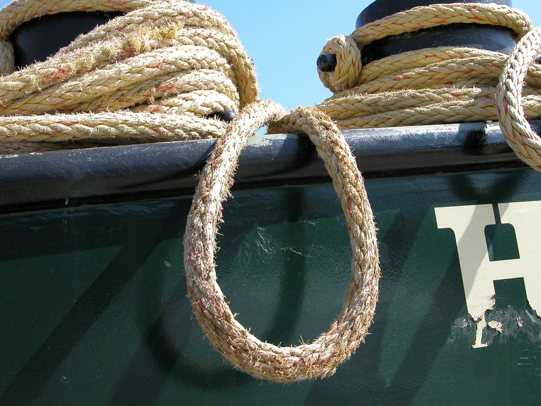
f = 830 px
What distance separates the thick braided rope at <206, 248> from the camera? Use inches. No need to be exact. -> 53 inches
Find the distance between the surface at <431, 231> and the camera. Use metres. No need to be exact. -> 1.69 metres
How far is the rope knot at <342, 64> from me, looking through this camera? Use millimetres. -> 1982 millimetres
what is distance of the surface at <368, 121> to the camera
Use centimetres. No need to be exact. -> 184 centimetres
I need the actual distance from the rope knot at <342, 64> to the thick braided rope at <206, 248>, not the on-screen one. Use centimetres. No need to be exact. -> 80 centimetres
